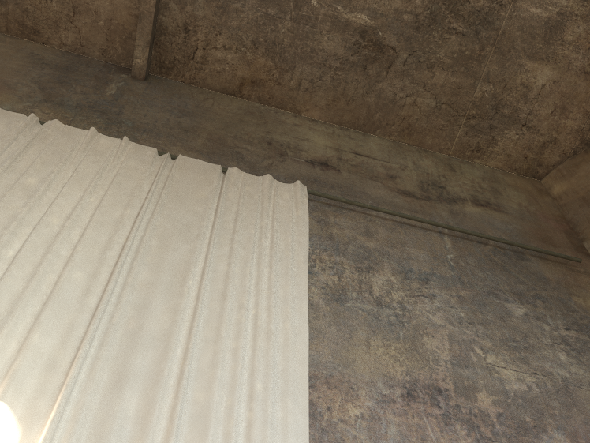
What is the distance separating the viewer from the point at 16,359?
4503mm

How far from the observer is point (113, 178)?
708 centimetres

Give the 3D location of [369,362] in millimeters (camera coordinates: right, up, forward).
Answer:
(628, -1182, 5741)

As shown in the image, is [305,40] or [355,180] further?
[305,40]

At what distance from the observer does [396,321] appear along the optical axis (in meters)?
6.40

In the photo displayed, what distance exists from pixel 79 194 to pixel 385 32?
17.8 feet

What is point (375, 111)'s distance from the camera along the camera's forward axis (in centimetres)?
1069

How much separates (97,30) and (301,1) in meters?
2.90

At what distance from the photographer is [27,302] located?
16.5 feet

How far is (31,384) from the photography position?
439cm

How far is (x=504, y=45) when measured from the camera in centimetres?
1021

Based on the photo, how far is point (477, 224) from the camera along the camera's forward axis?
8.92 m

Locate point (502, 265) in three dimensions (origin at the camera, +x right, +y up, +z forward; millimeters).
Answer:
(2447, -517, 8059)

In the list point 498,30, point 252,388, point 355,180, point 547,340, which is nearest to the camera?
point 252,388

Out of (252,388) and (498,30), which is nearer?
(252,388)

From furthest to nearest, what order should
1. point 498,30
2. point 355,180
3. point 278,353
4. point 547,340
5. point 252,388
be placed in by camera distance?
point 498,30, point 355,180, point 547,340, point 278,353, point 252,388

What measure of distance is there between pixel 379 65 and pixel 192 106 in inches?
110

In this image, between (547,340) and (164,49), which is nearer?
(547,340)

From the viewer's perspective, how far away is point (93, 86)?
9.47 metres

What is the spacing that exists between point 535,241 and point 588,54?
3.18m

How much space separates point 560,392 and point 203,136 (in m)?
5.31

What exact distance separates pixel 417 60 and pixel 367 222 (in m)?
3.36

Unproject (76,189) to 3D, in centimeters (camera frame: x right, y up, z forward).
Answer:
(-204, 28, 663)
